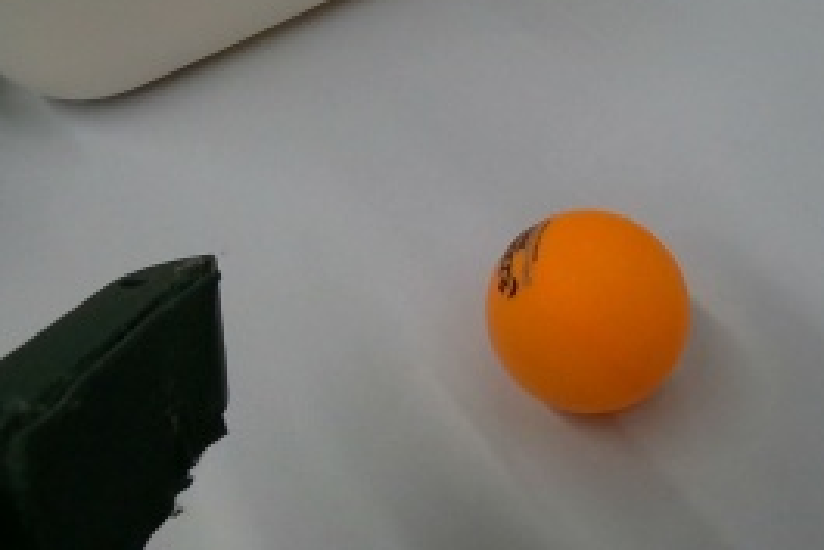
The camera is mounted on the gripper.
Tell me the width of the ball in the real world. 4 centimeters.
depth from camera for the ball 12 centimeters.
